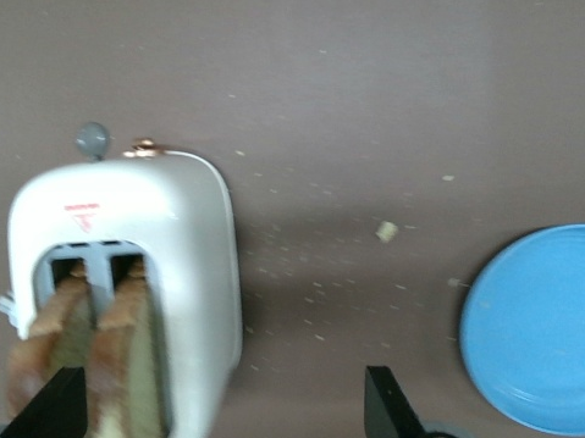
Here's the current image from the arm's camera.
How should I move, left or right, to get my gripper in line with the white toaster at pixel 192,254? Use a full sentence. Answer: The side of the gripper that the white toaster at pixel 192,254 is on is the left.
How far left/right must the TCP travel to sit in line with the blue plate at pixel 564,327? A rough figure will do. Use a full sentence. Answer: The side offset from the fingertips to the blue plate at pixel 564,327 works out to 30 centimeters to the right.
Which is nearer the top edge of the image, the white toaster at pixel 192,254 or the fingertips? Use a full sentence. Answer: The white toaster at pixel 192,254 is nearer the top of the image than the fingertips.
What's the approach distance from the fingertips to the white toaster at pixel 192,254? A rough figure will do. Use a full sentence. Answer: In the pointing direction, the distance still to close between the jaws and the white toaster at pixel 192,254 is 15 centimeters.
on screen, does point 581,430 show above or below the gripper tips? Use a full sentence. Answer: Point 581,430 appears below the gripper tips in the frame.
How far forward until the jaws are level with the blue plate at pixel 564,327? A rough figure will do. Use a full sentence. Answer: Counting only the direction the gripper points, the blue plate at pixel 564,327 is ahead of the jaw tips by 27 centimeters.
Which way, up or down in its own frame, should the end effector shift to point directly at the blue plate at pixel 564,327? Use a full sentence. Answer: For pointing at the blue plate at pixel 564,327, the required vertical shift in gripper coordinates is down.
